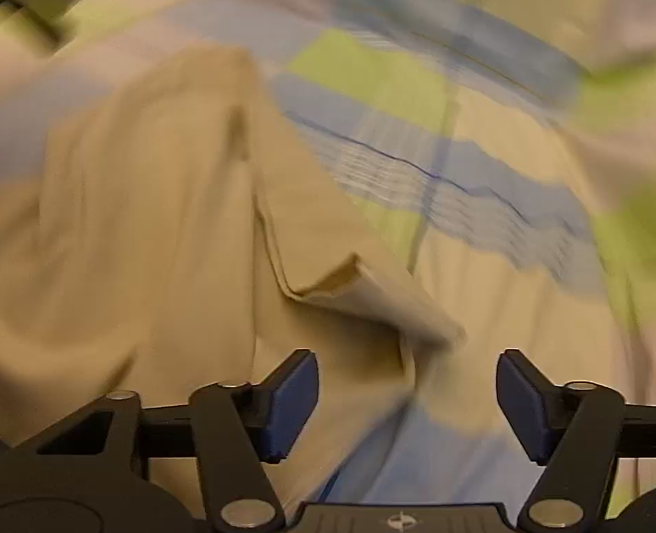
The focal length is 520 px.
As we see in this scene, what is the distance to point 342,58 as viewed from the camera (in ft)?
1.56

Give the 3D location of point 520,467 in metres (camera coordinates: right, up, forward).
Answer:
(0.092, -0.100, 0.230)

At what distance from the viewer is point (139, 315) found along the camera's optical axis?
23.6 centimetres

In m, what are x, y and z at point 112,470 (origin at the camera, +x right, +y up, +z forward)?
(-0.032, -0.029, 0.066)

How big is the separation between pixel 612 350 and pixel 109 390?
11.27 inches

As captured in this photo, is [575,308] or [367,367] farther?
[575,308]

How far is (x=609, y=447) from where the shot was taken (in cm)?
6.6

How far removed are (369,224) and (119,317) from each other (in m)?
0.15

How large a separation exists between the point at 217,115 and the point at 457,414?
9.85 inches

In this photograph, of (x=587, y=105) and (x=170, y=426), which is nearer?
(x=170, y=426)

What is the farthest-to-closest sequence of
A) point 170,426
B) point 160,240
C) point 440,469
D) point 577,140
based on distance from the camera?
point 577,140 > point 160,240 > point 440,469 > point 170,426

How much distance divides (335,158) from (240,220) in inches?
3.83

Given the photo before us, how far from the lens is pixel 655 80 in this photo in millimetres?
438

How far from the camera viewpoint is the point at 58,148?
0.934 ft

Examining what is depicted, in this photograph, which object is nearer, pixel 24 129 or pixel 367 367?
pixel 367 367

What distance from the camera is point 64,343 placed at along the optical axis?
223 millimetres

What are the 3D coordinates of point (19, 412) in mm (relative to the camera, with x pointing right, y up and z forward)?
(-154, -71, 216)

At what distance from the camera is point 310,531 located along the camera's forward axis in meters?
0.06

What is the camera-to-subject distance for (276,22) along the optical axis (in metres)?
0.50

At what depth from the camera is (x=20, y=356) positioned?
21.8cm

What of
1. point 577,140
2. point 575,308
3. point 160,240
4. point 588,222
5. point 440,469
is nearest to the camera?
point 440,469

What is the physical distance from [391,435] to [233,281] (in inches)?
4.24

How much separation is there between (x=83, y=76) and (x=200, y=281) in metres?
0.21
